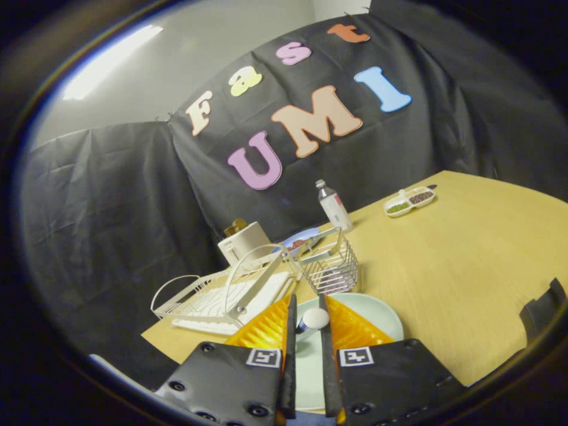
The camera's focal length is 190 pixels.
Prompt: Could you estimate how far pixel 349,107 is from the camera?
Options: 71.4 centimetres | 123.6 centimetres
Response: 71.4 centimetres

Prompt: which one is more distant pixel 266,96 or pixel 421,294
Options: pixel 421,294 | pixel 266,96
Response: pixel 266,96

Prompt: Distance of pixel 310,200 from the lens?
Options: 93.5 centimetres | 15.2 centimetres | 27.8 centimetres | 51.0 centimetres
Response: 93.5 centimetres

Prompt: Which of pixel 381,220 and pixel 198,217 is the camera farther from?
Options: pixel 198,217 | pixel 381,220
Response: pixel 198,217

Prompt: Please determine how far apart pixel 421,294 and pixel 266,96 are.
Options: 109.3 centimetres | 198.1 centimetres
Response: 109.3 centimetres

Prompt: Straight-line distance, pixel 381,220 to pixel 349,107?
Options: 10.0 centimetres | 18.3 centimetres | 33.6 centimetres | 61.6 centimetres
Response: 61.6 centimetres

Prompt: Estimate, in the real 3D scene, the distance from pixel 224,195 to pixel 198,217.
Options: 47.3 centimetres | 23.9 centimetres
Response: 23.9 centimetres

